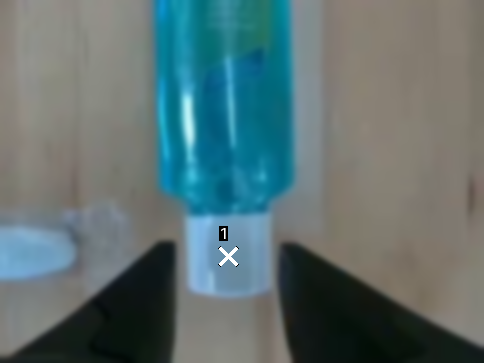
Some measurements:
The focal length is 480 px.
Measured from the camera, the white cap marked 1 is 118 mm away.
